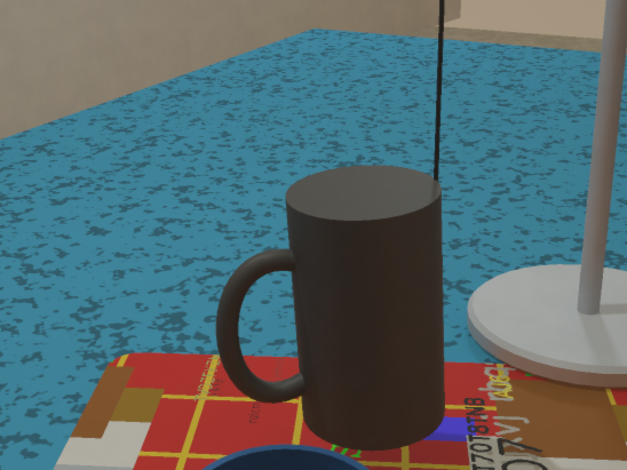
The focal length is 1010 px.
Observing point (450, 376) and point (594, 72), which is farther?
point (594, 72)

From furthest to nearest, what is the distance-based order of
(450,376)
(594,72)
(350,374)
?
(594,72) → (450,376) → (350,374)

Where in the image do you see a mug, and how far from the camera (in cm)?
(356, 307), 42.2 cm

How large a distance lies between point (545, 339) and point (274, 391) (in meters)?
0.193

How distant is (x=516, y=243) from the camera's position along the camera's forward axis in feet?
2.450

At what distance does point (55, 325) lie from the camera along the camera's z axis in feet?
2.070

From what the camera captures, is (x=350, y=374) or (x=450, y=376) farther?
(x=450, y=376)

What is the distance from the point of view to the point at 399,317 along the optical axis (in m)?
0.425

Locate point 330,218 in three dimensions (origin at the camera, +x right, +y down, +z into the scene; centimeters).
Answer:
(0.7, -0.6, 40.9)

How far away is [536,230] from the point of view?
769 mm

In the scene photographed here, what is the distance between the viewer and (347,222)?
40.7 centimetres

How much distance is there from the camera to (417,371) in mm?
440

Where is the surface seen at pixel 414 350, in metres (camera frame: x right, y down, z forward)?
(0.043, 0.049, 0.435)

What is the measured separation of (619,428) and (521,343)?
0.248ft

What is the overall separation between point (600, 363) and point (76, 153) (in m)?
0.581

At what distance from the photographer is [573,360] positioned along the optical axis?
0.557 m

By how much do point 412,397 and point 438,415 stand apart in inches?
1.00

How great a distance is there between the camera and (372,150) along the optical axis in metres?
0.960
